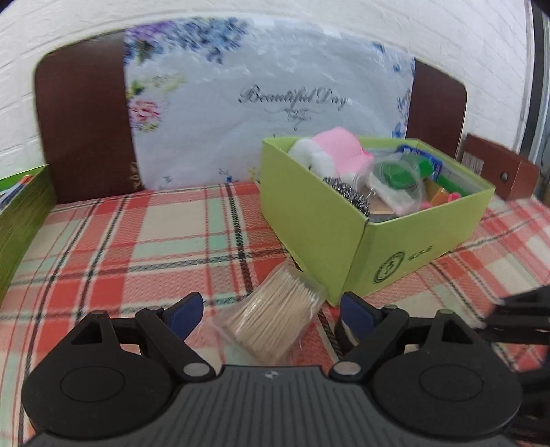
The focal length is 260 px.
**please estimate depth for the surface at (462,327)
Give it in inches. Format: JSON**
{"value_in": 2.7}

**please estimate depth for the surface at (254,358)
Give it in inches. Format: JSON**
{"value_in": 6.3}

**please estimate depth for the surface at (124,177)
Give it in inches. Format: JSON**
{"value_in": 13.1}

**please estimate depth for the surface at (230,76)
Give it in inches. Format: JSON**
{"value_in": 11.7}

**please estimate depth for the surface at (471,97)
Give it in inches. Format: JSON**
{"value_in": 17.2}

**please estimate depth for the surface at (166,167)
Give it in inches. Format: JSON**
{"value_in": 13.7}

